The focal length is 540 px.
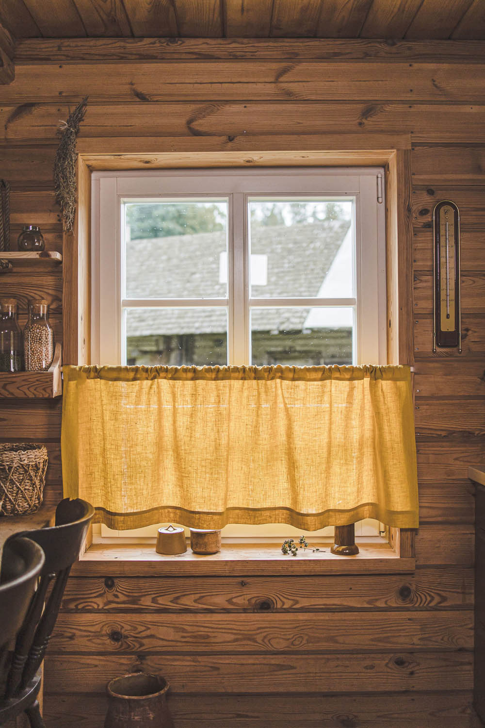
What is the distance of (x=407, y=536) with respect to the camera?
6.22 feet

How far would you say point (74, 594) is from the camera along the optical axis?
74.6 inches

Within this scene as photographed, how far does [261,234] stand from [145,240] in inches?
17.7

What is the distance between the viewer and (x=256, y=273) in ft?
6.82

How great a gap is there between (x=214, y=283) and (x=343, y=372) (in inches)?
23.9

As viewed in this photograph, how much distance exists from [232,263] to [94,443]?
0.84 meters

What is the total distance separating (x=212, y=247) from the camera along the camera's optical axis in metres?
2.09

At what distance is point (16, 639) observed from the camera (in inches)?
47.8

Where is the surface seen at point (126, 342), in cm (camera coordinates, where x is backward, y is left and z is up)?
(-208, 45, 8)

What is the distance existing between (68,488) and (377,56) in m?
1.92

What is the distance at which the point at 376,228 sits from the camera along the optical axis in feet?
6.76

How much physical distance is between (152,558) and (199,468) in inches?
14.5

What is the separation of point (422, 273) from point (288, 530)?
3.55 ft

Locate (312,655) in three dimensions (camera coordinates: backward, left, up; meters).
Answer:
(-1.89, -0.25, -1.02)

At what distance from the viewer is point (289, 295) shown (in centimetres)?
208

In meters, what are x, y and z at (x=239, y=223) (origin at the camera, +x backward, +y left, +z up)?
(-2.05, 0.01, 0.54)

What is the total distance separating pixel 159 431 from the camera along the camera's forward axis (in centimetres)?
190

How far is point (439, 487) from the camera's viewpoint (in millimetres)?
1943
